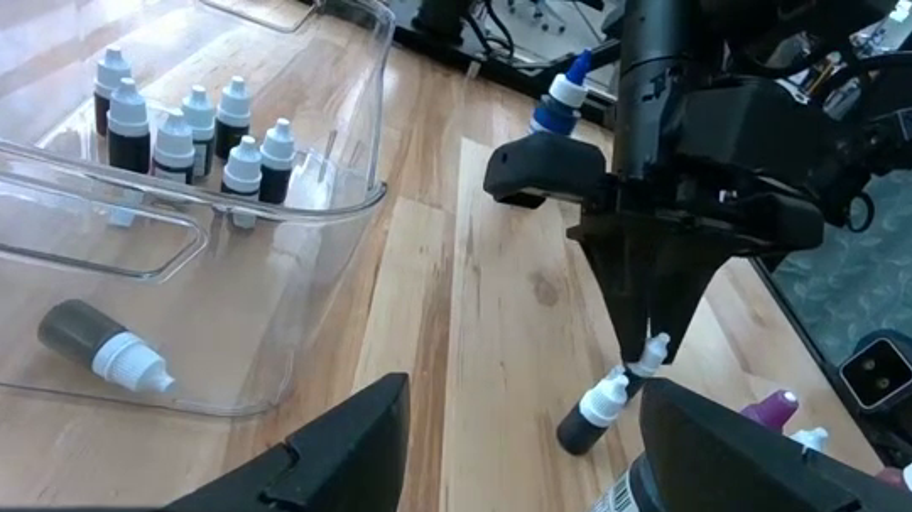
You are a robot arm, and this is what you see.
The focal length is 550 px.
From the camera's view, the small bottle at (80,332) is located, with respect to the hand, on the left.
From the white cap at (129,364), the jaws are off to the right as seen in the photo.
